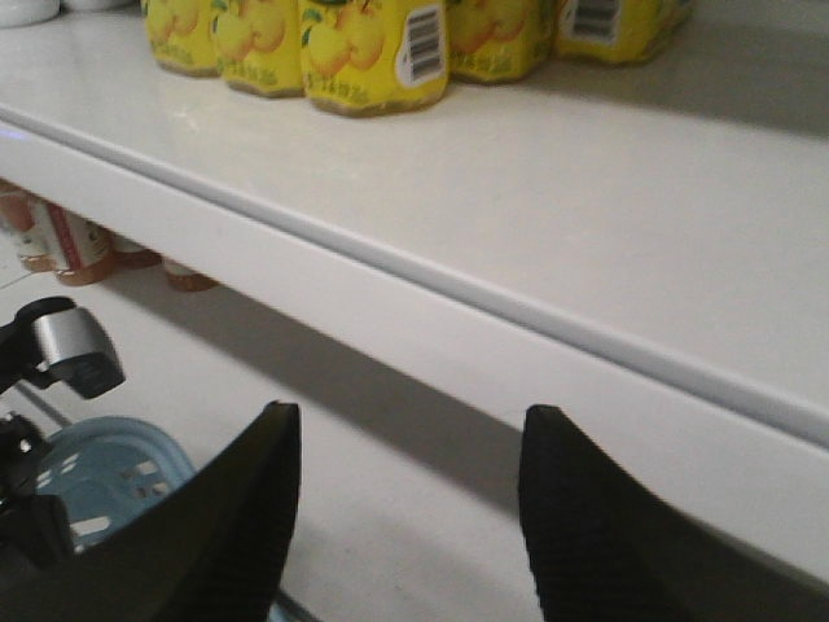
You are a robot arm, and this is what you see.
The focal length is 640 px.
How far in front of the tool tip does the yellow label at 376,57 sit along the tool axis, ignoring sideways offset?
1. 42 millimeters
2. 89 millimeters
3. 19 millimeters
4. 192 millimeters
4.

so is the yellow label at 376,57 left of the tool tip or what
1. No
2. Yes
2.

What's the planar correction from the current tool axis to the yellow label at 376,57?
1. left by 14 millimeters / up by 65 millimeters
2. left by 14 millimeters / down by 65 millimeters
1.

